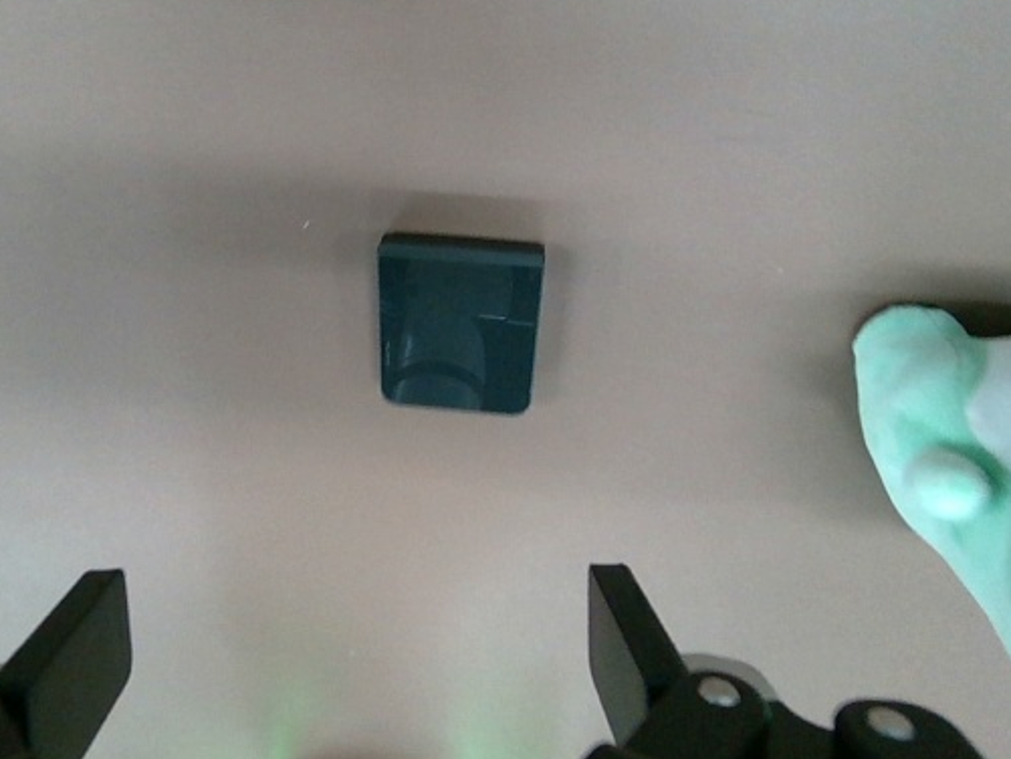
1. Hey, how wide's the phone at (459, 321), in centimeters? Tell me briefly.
For the phone at (459, 321), the width is 6.9 cm.
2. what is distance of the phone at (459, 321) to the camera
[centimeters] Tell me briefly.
From where the picture was taken, the phone at (459, 321) is about 34.1 cm away.
